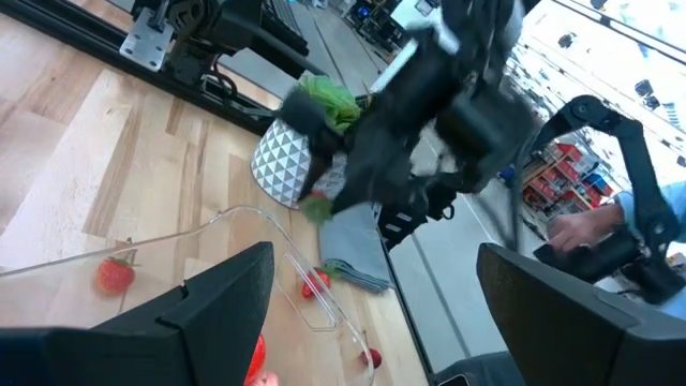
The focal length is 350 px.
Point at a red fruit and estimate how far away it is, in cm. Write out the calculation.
Location: (115, 275)
Edges: (115, 258), (115, 294)
Size in the image = 294 - 258 = 36 px
Real size ~ 2.9 cm
Depth = focal length * real size / size in the image = 350 * 2.9 / 36 = 28.2 cm
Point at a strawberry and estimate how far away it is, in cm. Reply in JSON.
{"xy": [308, 291], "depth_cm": 41.0}
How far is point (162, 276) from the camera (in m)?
0.31
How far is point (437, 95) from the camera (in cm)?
29.9
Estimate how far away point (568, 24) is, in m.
4.30
